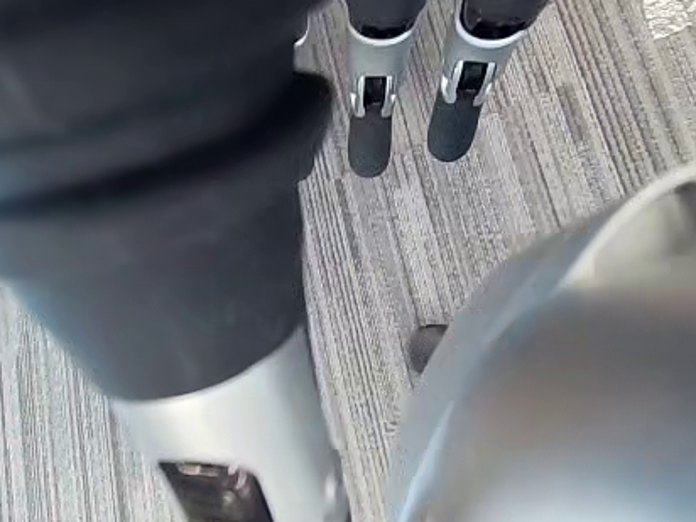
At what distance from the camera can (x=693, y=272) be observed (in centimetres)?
12.2

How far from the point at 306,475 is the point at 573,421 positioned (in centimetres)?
6.8

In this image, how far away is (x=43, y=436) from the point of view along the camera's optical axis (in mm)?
792

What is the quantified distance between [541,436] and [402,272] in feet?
1.600

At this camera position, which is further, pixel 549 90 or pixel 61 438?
pixel 61 438

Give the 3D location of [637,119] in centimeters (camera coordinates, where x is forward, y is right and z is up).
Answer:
(53.2, 28.2, 13.9)

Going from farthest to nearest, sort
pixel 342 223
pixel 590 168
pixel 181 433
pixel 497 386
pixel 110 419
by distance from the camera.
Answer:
pixel 110 419 > pixel 342 223 > pixel 590 168 > pixel 497 386 > pixel 181 433

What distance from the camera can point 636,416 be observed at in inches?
3.96

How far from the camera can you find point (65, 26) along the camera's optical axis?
4.0 cm

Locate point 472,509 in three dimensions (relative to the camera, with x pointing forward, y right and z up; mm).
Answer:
(88, 21, -43)

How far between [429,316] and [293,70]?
1.770 feet

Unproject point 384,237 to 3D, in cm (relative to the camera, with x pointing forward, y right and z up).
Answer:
(61.5, 4.1, 2.8)

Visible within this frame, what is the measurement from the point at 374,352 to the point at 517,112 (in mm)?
308

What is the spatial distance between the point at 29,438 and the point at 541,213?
85.1 centimetres

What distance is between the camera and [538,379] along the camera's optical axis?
121mm

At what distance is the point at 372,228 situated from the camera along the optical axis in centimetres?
62.1

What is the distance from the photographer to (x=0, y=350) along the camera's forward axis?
34.18 inches

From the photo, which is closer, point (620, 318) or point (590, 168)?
point (620, 318)

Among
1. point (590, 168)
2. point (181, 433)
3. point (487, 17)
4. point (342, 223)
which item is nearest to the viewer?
point (181, 433)

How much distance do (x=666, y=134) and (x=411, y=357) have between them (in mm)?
332

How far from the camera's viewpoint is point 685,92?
0.520 m

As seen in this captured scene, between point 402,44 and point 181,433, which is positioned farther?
point 402,44

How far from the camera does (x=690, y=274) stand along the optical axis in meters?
0.121
